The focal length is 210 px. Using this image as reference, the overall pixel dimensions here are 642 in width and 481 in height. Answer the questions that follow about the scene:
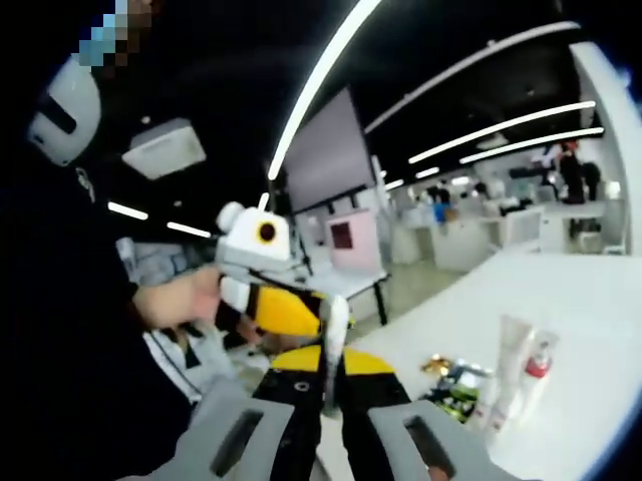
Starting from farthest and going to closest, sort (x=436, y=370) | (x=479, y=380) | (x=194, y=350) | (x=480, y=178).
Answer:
(x=480, y=178) → (x=194, y=350) → (x=436, y=370) → (x=479, y=380)

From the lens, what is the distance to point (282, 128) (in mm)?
2813

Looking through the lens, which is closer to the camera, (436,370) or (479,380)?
(479,380)

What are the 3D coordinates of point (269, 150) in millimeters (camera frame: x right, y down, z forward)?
(-1145, -1786, 3355)

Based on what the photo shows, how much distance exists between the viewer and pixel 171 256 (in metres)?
4.110

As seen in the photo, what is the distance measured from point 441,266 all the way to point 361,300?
4.873 ft

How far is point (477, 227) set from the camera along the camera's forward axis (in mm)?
2154

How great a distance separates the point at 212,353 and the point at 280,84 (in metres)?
2.624

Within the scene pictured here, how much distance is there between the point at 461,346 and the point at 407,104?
3.590m

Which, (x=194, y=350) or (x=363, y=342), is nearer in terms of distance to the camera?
(x=363, y=342)

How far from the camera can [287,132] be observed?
8.365 feet

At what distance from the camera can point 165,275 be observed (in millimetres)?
3907

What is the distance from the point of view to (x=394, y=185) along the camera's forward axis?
5.005 m

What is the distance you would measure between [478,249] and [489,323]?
2251 mm

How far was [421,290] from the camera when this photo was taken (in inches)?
99.23

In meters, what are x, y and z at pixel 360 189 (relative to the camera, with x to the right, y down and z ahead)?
(0.079, -0.183, 0.612)

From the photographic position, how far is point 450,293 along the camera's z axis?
0.712 meters

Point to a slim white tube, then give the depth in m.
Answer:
(334, 336), 0.100 m
